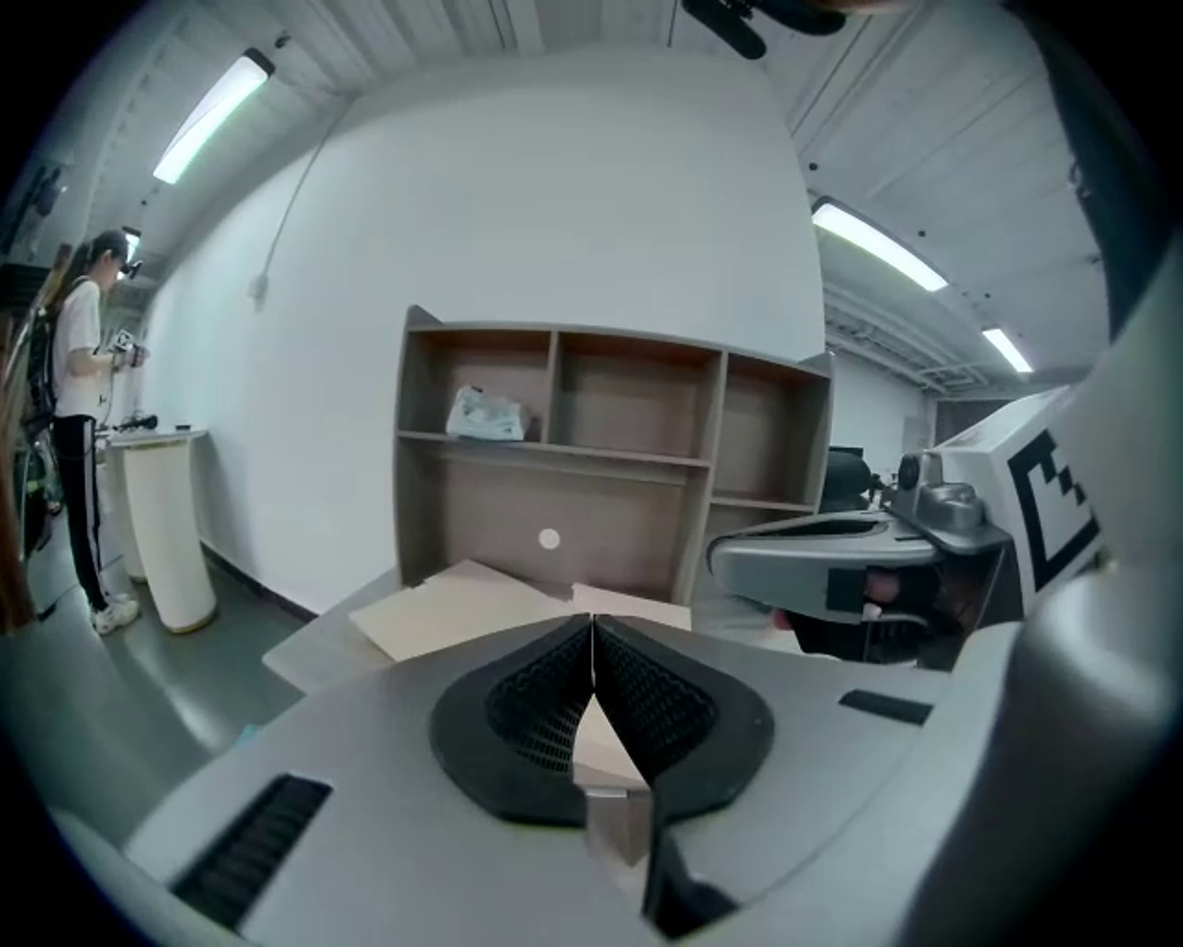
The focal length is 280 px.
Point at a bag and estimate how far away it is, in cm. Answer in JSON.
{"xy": [487, 413], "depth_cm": 48.6}
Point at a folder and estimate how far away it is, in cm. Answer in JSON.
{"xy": [455, 607], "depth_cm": 47.7}
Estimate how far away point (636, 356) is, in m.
0.561
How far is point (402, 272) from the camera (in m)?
0.581
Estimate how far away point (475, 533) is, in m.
0.655
